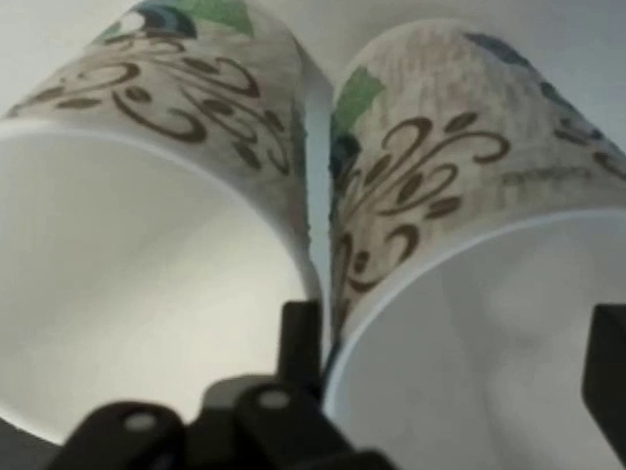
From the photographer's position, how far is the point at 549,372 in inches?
8.08

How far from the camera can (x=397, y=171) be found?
17.8cm

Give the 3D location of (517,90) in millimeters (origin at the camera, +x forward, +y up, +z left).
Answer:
(194, 33, -46)

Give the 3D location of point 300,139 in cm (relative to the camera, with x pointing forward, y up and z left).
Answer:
(20.7, 2.3, 0.3)

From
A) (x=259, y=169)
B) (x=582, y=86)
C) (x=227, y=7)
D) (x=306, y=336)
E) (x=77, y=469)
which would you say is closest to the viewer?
(x=77, y=469)

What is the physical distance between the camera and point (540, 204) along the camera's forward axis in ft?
0.49

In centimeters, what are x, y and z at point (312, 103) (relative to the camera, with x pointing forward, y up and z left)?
(26.2, 4.1, 0.0)

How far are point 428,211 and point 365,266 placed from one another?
1.6 centimetres

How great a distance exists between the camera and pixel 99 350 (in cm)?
20.9

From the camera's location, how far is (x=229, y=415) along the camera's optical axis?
0.13 metres

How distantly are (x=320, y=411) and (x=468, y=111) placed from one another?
0.09 metres

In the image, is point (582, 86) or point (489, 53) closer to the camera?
point (489, 53)

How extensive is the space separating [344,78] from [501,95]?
6.6 centimetres

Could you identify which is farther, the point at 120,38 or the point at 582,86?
the point at 582,86

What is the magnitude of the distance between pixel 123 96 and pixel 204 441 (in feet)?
0.26

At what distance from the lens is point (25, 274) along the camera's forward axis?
20.1 centimetres

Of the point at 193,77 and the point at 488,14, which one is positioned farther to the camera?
the point at 488,14

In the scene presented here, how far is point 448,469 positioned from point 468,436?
11 millimetres

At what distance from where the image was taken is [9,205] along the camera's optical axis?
0.19 meters

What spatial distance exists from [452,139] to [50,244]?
0.337 feet

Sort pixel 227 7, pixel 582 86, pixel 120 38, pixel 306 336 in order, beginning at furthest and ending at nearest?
pixel 582 86 → pixel 227 7 → pixel 120 38 → pixel 306 336

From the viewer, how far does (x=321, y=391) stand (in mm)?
149

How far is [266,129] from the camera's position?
0.19m
